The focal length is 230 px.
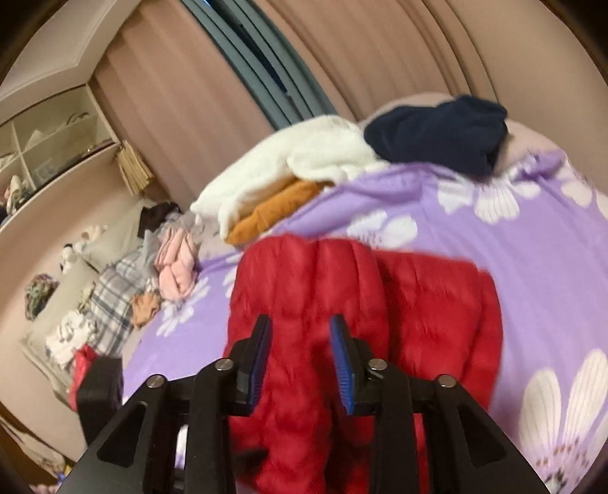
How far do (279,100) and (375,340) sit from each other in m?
1.267

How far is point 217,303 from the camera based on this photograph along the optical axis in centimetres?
57.3

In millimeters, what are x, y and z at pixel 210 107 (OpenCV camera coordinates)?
(-546, -901, 1092)

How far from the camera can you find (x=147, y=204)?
1433mm

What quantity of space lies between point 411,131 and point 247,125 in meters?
1.075

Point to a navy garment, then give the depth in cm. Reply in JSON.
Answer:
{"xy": [441, 133], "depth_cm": 34.0}

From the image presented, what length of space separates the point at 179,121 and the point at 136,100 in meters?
0.444

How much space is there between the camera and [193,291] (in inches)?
29.05

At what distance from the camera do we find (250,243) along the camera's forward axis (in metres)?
0.628

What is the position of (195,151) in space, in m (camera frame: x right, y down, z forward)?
(-0.696, -0.703, 1.291)

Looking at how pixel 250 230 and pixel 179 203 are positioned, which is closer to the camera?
pixel 250 230

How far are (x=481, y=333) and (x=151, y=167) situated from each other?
6.234ft

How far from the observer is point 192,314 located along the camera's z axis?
60.9 cm

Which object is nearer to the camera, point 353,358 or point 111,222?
point 353,358

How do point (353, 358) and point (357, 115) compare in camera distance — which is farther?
point (357, 115)

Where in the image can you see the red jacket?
(437, 312)

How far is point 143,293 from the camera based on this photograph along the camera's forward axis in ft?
3.029

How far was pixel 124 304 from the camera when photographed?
0.825 meters

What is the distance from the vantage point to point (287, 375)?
153 mm
